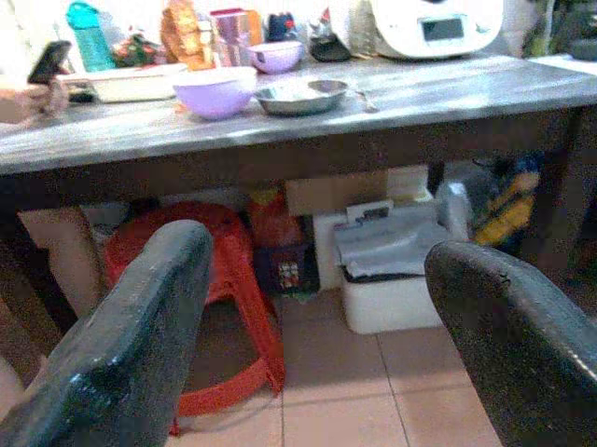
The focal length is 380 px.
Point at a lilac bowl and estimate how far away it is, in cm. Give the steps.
Position in the image: (216, 93)
Opposite edges: (179, 98), (255, 88)
Apparent span = sqrt((255 - 179)^2 + (98 - 88)^2) = 77 px
Actual span ≈ 12.1 cm
Depth = focal length * actual span / apparent span = 380 * 12.1 / 77 = 59.7 cm
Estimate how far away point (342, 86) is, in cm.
63.3
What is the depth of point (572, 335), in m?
0.061
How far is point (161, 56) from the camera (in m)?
1.019
